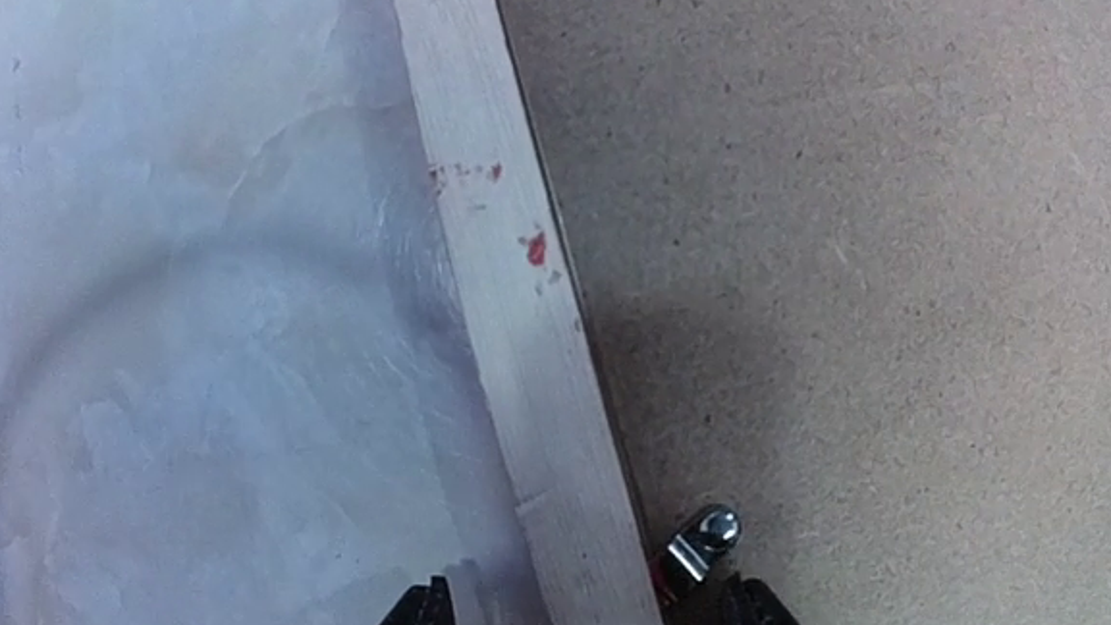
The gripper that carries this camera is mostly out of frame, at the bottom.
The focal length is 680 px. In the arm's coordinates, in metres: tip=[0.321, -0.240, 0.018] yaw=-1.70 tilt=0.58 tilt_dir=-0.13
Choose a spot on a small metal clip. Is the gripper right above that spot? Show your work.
Small metal clip: at (710, 535)
Where the gripper would land: (584, 614)
Gap right in the picture: about 0.021 m
Gap up in the picture: about 0.010 m
Picture right, in the arm's axes = (cos(yaw), sin(yaw)) = (cos(-1.70), sin(-1.70)) = (-0.129, -0.992)
Picture up, in the arm's axes = (-sin(yaw), cos(yaw)) = (0.992, -0.129)
Move = gap right * picture right + gap up * picture up = 0.021 * (-0.129, -0.992) + 0.010 * (0.992, -0.129) = (0.007, -0.022) m
New position = tip + move = (0.321, -0.240) + (0.007, -0.022) = (0.328, -0.262) m
Length of the move = sqrt(0.007^2 + (-0.022)^2) = 0.023 m
Lined up (within 0.02 m)? 0.023 >= 0.02, so no
